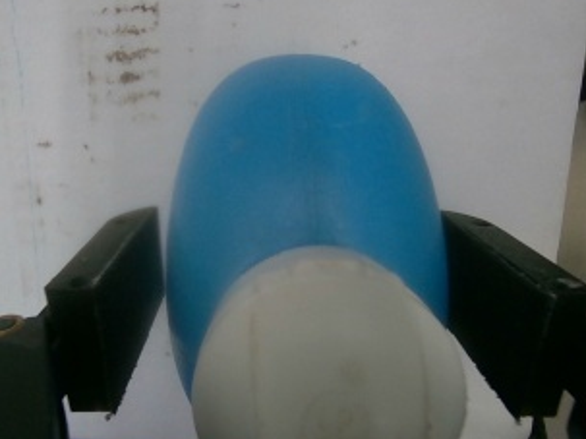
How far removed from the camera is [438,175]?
0.237 metres

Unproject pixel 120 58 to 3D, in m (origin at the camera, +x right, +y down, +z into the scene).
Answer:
(-0.091, -0.085, 0.215)

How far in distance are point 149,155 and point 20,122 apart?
7.3 cm

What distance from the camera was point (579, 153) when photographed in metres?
0.364

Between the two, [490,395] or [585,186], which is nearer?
[490,395]

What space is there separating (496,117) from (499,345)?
183 mm

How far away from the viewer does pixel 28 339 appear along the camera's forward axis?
0.061 meters

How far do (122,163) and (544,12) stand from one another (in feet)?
0.767

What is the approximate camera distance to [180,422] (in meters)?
0.251

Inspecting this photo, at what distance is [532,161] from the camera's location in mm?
239

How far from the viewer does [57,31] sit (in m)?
0.210

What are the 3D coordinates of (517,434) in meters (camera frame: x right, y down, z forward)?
(0.135, 0.131, 0.266)

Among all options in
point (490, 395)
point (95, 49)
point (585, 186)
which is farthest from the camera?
point (585, 186)

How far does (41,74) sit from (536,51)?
10.28 inches

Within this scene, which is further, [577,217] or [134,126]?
[577,217]

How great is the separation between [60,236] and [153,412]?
12.0cm

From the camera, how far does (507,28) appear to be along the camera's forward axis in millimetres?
227

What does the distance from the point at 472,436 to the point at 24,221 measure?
29.5 cm

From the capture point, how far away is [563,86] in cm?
23.4

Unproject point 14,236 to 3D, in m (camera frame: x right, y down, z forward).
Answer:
(-0.160, 0.010, 0.226)

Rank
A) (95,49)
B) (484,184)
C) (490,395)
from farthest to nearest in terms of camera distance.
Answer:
(490,395) > (484,184) > (95,49)

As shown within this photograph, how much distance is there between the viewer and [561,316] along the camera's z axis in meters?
0.071

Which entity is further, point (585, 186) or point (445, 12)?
point (585, 186)
